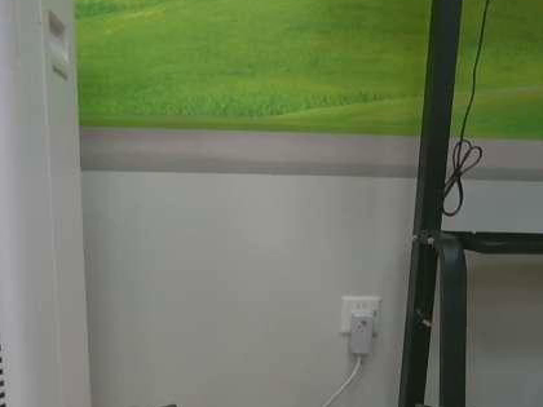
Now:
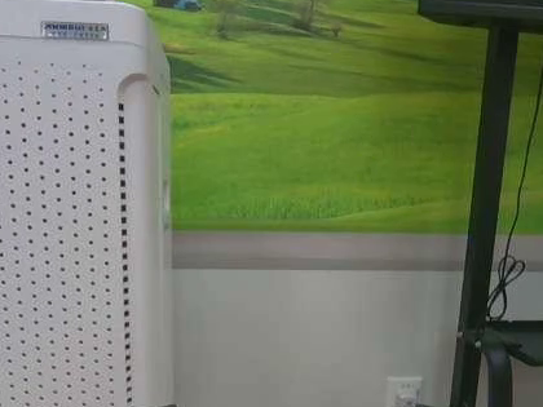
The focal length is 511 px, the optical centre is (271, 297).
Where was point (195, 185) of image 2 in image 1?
[126, 76]
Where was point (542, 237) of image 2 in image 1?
[508, 141]
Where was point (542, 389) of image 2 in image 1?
[511, 313]
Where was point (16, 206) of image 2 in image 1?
out of view
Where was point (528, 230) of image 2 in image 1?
[491, 132]
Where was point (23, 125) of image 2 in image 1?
out of view
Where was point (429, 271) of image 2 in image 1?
[385, 178]
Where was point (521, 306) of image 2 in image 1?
[487, 219]
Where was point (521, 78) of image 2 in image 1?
out of view
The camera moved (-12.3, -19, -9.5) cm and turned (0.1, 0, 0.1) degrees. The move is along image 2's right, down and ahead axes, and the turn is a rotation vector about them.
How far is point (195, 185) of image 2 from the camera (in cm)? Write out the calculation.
Match in image 1: (126, 76)
Lens distortion: small
With the camera's turn undone = (126, 76) rotated by (-0.1, 0, -0.1) degrees = (126, 77)
Parallax in y = 77 - 185 = -108 px
Pixels from centre = 77 - 297 = -220 px
Depth = (focal length · move down - pixels from centre · move ahead) / parallax = (511 · (-19) - (-220) · (-9.5)) / (-108) = (-9709 - 2090) / (-108) = -11799 / (-108) = 109.2 cm
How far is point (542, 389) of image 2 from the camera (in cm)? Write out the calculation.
Match in image 1: (511, 313)
Lens distortion: small
With the camera's turn undone = (511, 313) rotated by (-0.1, 0, -0.1) degrees = (511, 313)
Parallax in y = 313 - 389 = -76 px
Pixels from centre = 313 - 297 = 16 px
Depth = (focal length · move down - pixels from centre · move ahead) / parallax = (511 · (-19) - 16 · (-9.5)) / (-76) = (-9709 - (-152)) / (-76) = -9557 / (-76) = 125.8 cm
